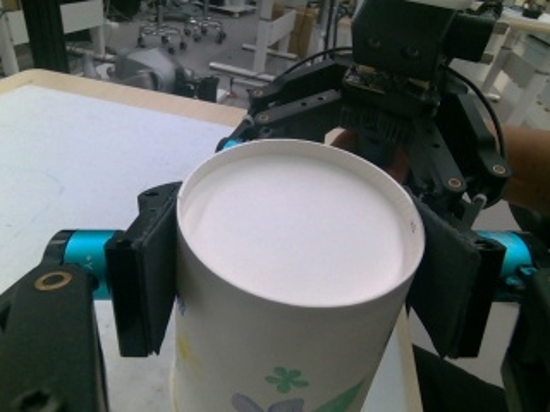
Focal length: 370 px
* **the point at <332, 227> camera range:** 0.091 meters.
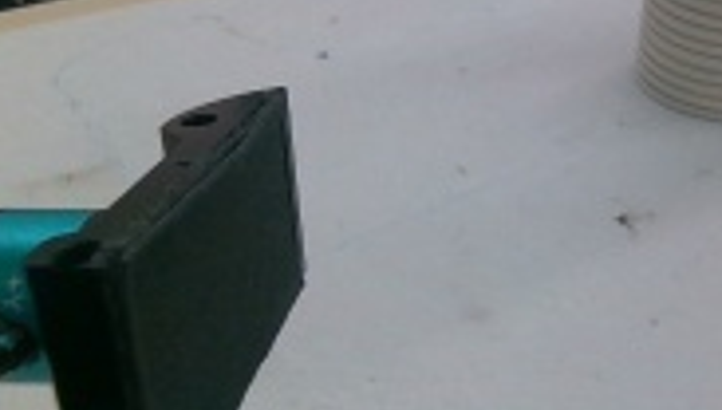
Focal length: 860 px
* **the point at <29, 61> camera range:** 0.370 meters.
